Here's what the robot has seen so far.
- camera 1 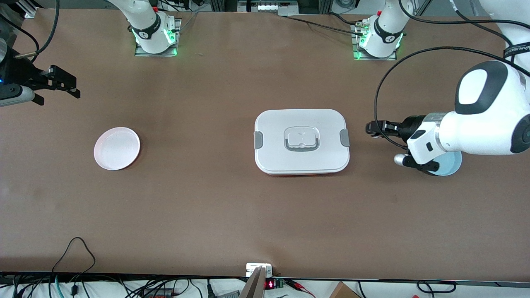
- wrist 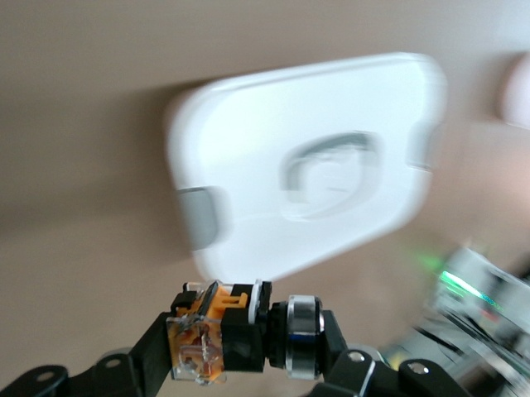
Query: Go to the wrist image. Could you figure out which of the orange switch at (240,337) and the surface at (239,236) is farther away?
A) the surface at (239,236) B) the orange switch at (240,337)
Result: A
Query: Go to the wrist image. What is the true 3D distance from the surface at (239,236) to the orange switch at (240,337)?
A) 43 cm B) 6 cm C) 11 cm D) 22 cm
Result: D
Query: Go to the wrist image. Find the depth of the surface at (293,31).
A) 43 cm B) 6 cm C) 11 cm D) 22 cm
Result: A
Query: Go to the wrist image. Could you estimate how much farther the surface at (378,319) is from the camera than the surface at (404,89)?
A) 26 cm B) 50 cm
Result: B
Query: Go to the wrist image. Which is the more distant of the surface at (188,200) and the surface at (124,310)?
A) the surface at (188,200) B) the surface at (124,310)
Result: B
